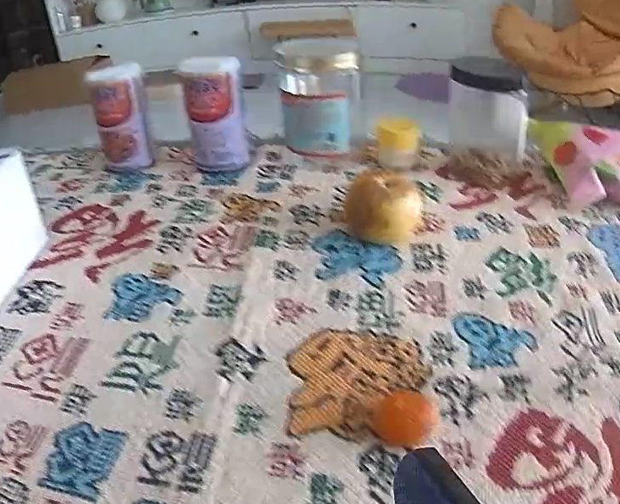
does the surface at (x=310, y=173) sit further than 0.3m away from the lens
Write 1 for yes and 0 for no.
1

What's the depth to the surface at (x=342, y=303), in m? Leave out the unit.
0.357

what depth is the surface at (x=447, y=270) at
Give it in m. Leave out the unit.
0.388

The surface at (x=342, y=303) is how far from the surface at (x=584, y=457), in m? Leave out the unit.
0.190

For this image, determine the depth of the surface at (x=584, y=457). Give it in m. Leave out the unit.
0.245

